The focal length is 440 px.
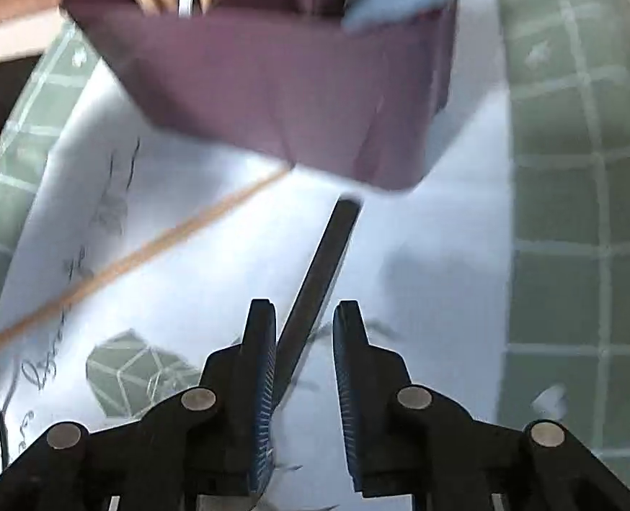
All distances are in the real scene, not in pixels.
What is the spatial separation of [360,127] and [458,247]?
7.5 centimetres

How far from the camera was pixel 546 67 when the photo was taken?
217 millimetres

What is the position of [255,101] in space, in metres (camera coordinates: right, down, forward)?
(-0.026, -0.068, 0.187)

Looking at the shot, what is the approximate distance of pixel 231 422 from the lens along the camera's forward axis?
7.8 centimetres

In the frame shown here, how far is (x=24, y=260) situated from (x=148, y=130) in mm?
123

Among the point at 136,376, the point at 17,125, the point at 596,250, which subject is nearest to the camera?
the point at 596,250

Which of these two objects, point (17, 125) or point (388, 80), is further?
point (17, 125)

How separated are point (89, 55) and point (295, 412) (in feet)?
1.029

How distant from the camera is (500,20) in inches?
9.59

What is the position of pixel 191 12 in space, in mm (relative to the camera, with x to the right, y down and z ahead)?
(-47, -91, 144)

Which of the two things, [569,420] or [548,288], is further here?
[548,288]

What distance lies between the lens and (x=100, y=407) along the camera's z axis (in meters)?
0.209

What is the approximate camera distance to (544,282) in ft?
0.614

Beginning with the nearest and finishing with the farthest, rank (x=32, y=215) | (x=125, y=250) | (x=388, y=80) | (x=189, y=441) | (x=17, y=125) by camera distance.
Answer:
(x=189, y=441), (x=388, y=80), (x=125, y=250), (x=32, y=215), (x=17, y=125)

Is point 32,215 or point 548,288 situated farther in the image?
point 32,215

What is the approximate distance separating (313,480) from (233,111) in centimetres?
17.5

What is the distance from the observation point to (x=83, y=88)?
0.293 metres

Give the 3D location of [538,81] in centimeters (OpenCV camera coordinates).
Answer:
(13.0, -9.6, 21.8)

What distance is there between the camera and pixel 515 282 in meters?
0.192

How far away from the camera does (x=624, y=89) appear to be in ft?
0.606

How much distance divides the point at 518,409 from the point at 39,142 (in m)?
0.347

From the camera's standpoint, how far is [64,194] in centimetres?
26.1

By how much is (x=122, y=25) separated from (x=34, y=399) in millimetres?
210
